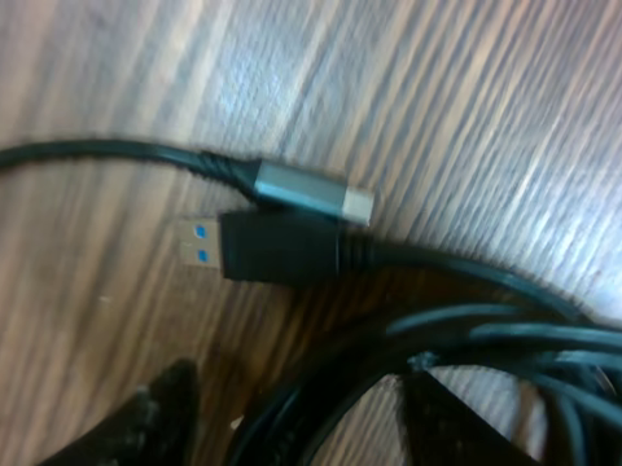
Depth check: is the spot at [184, 421] in front of the spot at [150, 346] from the camera's point of view? Return a boolean.
True

What depth would a depth sensor at the camera report for the spot at [603, 354] (cm)?
9.7 cm.

The spot at [603, 354] from the spot at [548, 193], distance (cm)?
3.9 cm.

Tell me how far it is between the spot at [384, 165] and the spot at [184, 421]. Give it in cm.
7.2 cm.

I want to know how far the spot at [384, 165] is from the camera. Give it in cm.
10.3 cm.

From this vantage point, how far off is the spot at [548, 193] (cm)?
10.3 cm.

